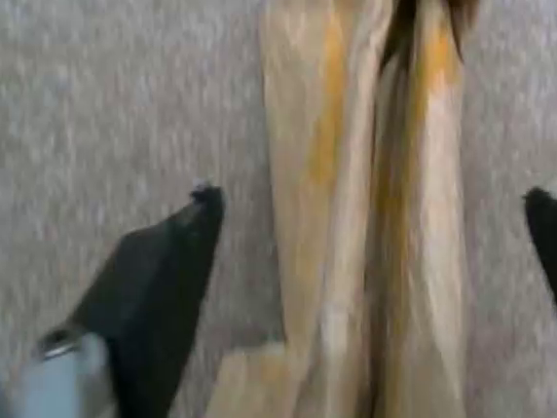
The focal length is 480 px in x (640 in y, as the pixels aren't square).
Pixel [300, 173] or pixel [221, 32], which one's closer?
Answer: pixel [300, 173]
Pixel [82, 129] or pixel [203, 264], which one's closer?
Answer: pixel [203, 264]
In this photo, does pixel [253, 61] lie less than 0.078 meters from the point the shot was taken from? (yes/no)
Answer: no
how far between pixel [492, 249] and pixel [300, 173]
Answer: about 0.077 meters
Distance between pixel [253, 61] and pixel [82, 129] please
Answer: about 0.058 meters
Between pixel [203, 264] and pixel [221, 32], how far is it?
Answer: about 0.080 meters
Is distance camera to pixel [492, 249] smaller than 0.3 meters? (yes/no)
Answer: yes
